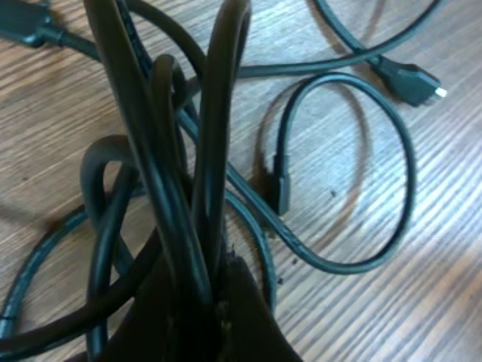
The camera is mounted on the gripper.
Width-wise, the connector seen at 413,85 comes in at 2.0 cm.
